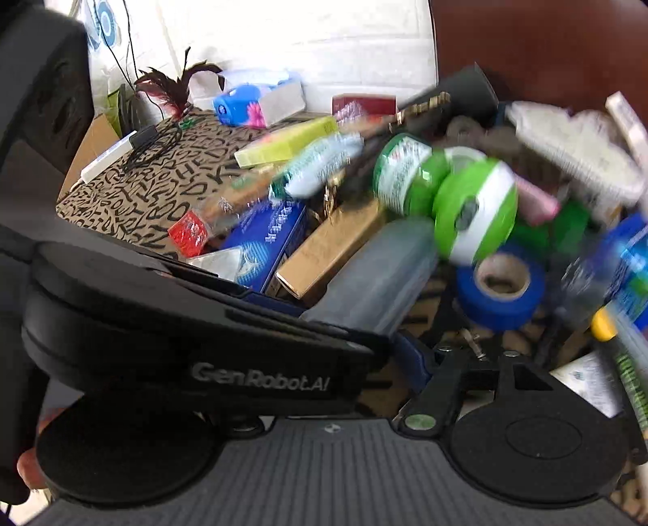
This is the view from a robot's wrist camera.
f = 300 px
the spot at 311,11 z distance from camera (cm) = 34
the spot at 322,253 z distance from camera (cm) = 19
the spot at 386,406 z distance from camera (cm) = 14
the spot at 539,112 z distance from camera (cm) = 20
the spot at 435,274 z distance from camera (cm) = 19
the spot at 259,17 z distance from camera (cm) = 39
